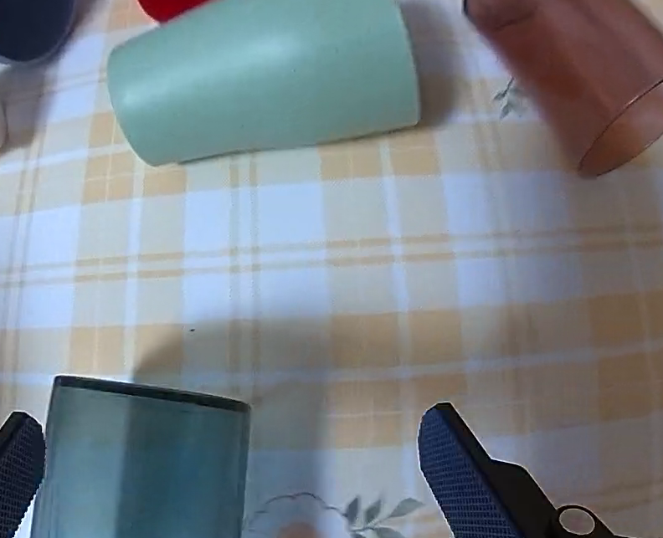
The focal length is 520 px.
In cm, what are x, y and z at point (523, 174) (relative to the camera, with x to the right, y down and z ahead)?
(8.3, -4.0, 20.9)

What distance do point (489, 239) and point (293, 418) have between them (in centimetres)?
10.2

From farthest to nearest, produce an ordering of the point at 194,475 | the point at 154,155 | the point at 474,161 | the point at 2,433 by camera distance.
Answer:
the point at 474,161 → the point at 154,155 → the point at 194,475 → the point at 2,433

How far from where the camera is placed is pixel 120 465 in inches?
4.52

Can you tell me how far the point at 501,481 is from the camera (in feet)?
0.29

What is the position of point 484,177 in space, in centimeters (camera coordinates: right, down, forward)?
(6.5, -3.8, 20.8)

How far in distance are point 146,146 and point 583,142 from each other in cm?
16.4

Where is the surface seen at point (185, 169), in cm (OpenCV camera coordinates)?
(-6.2, -4.3, 21.3)

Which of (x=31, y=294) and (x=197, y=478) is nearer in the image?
(x=197, y=478)

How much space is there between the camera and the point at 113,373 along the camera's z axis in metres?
0.19

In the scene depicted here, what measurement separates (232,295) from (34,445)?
0.355 ft

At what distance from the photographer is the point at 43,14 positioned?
8.99 inches

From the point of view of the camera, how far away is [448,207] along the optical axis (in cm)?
20.5

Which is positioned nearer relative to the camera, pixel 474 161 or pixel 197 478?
pixel 197 478

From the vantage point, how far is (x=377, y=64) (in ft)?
0.52

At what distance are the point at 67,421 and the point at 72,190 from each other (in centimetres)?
13.1

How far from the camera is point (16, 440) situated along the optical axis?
3.43 inches

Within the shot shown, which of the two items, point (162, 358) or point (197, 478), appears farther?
point (162, 358)

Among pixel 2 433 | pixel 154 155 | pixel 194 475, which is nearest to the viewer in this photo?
pixel 2 433

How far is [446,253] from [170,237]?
0.11 m

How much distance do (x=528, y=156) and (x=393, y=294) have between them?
88 millimetres

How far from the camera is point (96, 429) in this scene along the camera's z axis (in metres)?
0.12

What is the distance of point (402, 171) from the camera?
0.688 ft
